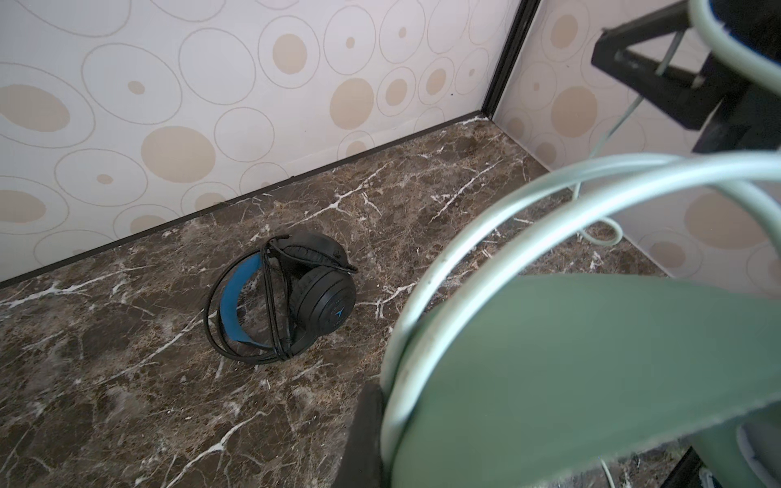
Does the black headphones stretch wider than 51cm? Yes or no? No.
how far away is the black headphones from the camera in this shot
Give it in centimetres. 39.1cm.
